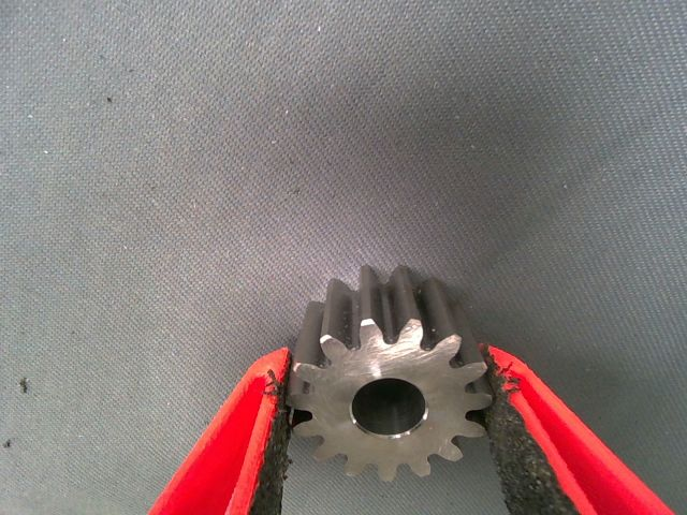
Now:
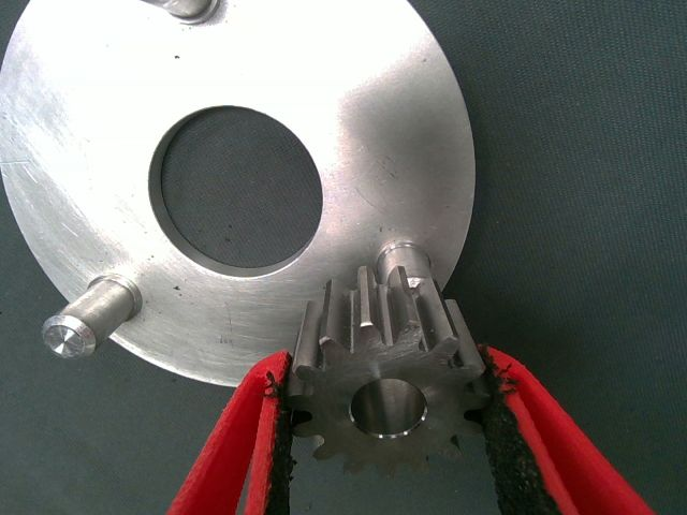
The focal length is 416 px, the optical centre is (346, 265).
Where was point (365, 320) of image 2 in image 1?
moved
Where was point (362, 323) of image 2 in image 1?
moved
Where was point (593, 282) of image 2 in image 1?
out of view
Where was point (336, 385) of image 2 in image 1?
moved
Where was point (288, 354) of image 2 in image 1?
on the gripper
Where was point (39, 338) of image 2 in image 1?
out of view
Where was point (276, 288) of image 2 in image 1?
out of view
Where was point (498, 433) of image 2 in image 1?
on the gripper
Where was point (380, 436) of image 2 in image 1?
moved
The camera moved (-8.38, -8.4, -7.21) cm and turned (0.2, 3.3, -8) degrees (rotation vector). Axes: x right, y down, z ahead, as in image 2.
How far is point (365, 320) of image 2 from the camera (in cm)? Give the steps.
In image 1: it moved, so can't triangulate
Depth ≈ 7.8 cm
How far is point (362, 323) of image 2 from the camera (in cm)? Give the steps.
In image 1: it moved, so can't triangulate
Depth ≈ 7.8 cm
